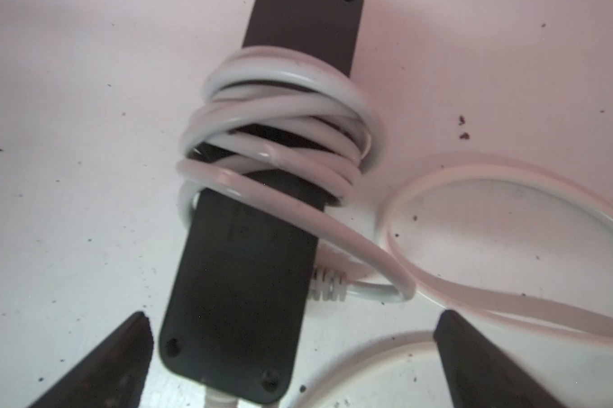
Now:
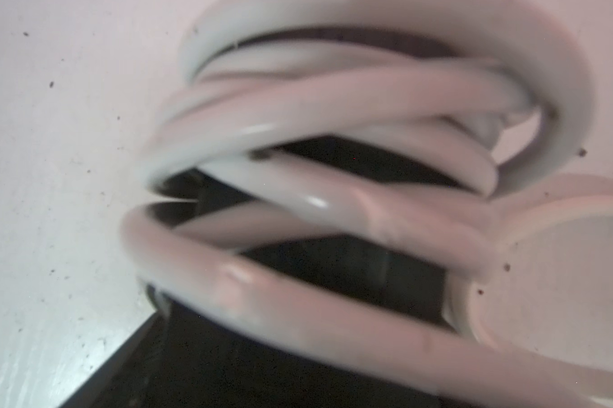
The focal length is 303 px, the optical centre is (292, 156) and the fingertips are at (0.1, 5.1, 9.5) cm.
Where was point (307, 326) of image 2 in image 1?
[252, 194]
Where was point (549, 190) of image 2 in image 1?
[443, 163]
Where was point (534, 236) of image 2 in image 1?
[430, 192]
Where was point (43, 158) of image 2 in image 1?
[119, 159]
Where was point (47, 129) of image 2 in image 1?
[121, 142]
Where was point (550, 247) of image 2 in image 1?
[445, 203]
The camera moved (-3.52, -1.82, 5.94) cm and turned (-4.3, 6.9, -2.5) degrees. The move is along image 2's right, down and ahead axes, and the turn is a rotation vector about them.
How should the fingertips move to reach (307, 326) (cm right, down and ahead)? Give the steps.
In image 1: (252, 194)
Lens distortion: small
With the camera's turn undone = (252, 194) rotated by (4.3, -6.9, 2.5) degrees = (213, 169)
Shift in y = 169 - 326 = -157 px
Pixels from centre = 169 - 156 = 13 px
Depth = (focal length * move down - pixels from centre * move ahead) / shift = (303 * (-1.82) - 13 * 5.94) / (-157) = (-551.46 - 77.22) / (-157) = -628.68 / (-157) = 4.0 cm
Right of the camera = (x - centre x) * depth / focal length = (307 - 292) * 4.0 / 303 = 0.2 cm
Down from the camera = (y - centre y) * depth / focal length = (326 - 156) * 4.0 / 303 = 2.2 cm
Offset = (right, down, depth) - fingertips = (0.2, 2.2, 4.0) - (0.1, 5.1, 9.5) = (0.1, -2.9, -5.5) cm
Is that point where the fingertips would close? no
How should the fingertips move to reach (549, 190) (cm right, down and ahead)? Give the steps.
In image 1: (443, 163)
Lens distortion: small
With the camera's turn undone = (443, 163) rotated by (4.3, -6.9, 2.5) degrees = (400, 146)
Shift in x = 400 - 549 = -149 px
Pixels from centre = 400 - 292 = 108 px
Depth = (focal length * move right - pixels from centre * move ahead) / shift = (303 * (-3.52) - 108 * 5.94) / (-149) = (-1066.56 - 641.52) / (-149) = -1708.08 / (-149) = 11.5 cm
Right of the camera = (x - centre x) * depth / focal length = (549 - 292) * 11.5 / 303 = 9.8 cm
Down from the camera = (y - centre y) * depth / focal length = (190 - 156) * 11.5 / 303 = 1.3 cm
Offset = (right, down, depth) - fingertips = (9.8, 1.3, 11.5) - (0.1, 5.1, 9.5) = (9.7, -3.8, 2.0) cm
Is that point where the fingertips would close? no
